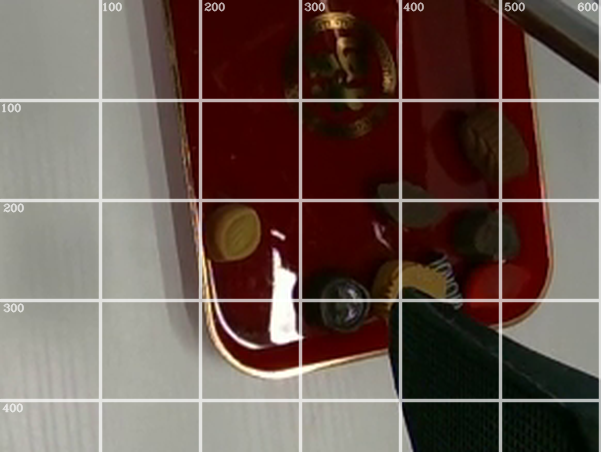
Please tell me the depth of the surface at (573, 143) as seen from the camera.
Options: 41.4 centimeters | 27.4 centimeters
41.4 centimeters
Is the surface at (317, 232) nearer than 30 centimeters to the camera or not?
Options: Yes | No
No
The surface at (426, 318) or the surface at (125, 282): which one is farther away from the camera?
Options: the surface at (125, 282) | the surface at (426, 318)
the surface at (125, 282)
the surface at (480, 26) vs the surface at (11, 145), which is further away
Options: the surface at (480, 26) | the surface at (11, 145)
the surface at (480, 26)
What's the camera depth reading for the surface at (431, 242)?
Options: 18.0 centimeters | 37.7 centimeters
37.7 centimeters
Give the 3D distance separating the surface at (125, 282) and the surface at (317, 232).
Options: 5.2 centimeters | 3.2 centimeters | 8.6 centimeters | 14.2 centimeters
8.6 centimeters
